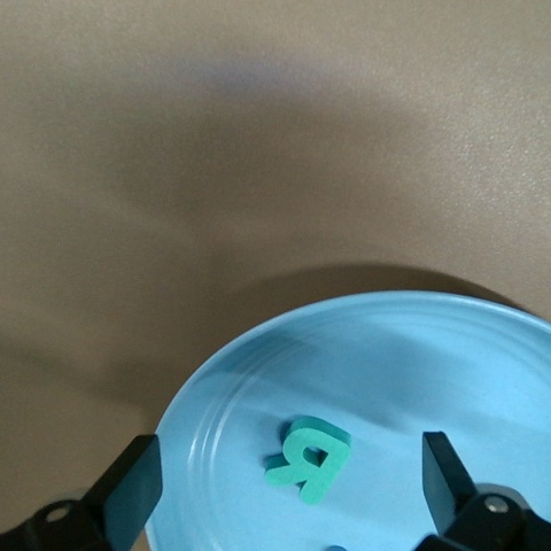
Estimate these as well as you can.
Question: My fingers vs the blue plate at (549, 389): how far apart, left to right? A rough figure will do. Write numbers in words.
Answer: ninety-five millimetres right

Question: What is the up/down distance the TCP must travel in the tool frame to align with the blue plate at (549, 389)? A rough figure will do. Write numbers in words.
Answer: eighteen millimetres up

